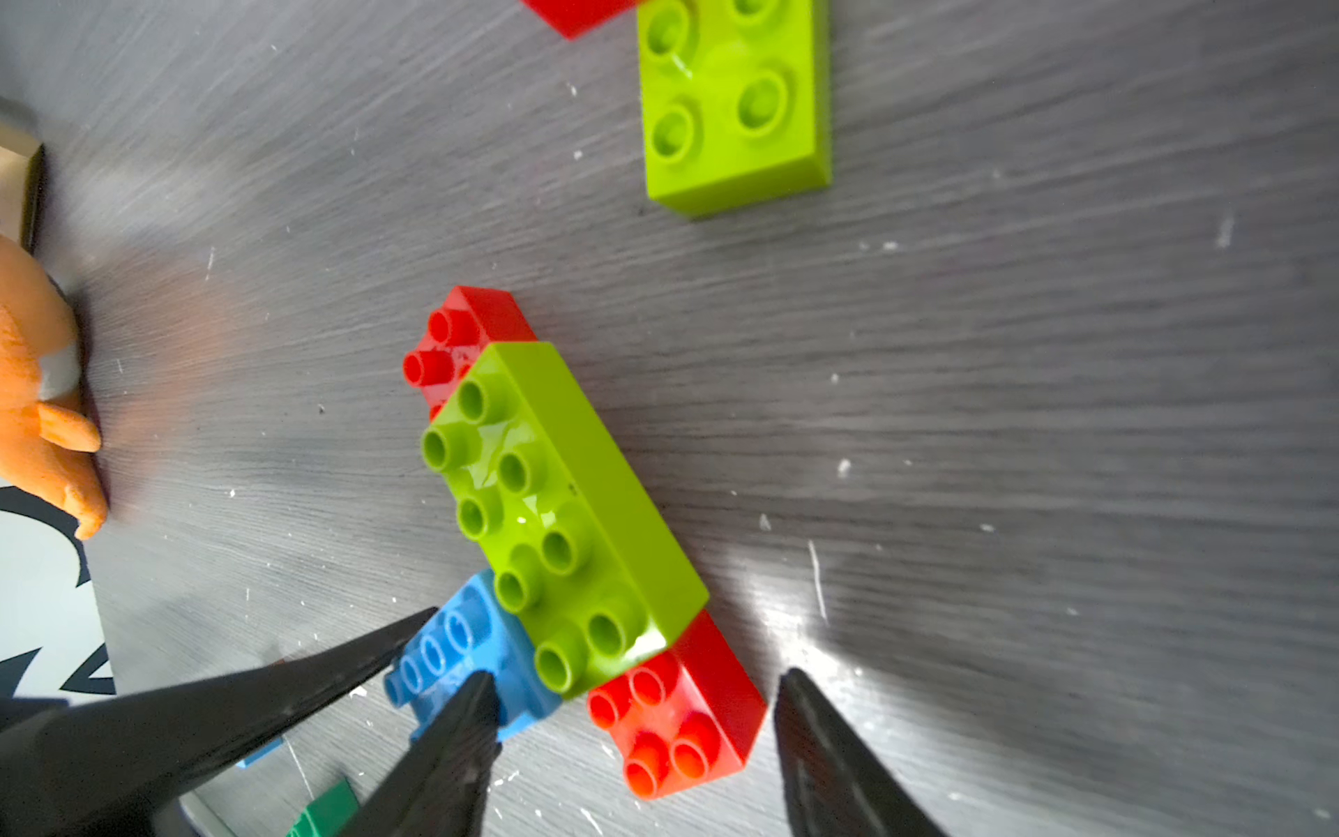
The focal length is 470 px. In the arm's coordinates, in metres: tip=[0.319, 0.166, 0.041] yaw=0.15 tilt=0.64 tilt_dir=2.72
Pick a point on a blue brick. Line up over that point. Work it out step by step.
Blue brick: pixel (471, 637)
Spot straight below the gripper: (671, 663)
Error right in the image: about -0.037 m
Error up in the image: about 0.006 m
Image right, in the arm's axes = (cos(yaw), sin(yaw)) = (cos(0.15), sin(0.15)) = (0.989, 0.149)
Image up, in the arm's axes = (-sin(yaw), cos(yaw)) = (-0.149, 0.989)
Move = error right * image right + error up * image up = -0.037 * (0.989, 0.149) + 0.006 * (-0.149, 0.989) = (-0.037, 0.000) m
Goal = tip + move = (0.319, 0.166) + (-0.037, 0.000) = (0.282, 0.166) m
Length of the move = sqrt((-0.037)^2 + 0.000^2) = 0.037 m
Lined up before moving (within 0.02 m)? 0.037 >= 0.02, so no
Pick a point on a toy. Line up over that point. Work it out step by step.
Toy: pixel (602, 588)
Spot straight below the gripper: (671, 663)
Error right in the image: about -0.008 m
Error up in the image: about 0.019 m
Image right, in the arm's axes = (cos(yaw), sin(yaw)) = (cos(0.15), sin(0.15)) = (0.989, 0.149)
Image up, in the arm's axes = (-sin(yaw), cos(yaw)) = (-0.149, 0.989)
Move = error right * image right + error up * image up = -0.008 * (0.989, 0.149) + 0.019 * (-0.149, 0.989) = (-0.011, 0.018) m
Goal = tip + move = (0.319, 0.166) + (-0.011, 0.018) = (0.308, 0.184) m
Length of the move = sqrt((-0.011)^2 + 0.018^2) = 0.021 m
Lined up before moving (within 0.02 m)? 0.021 >= 0.02, so no
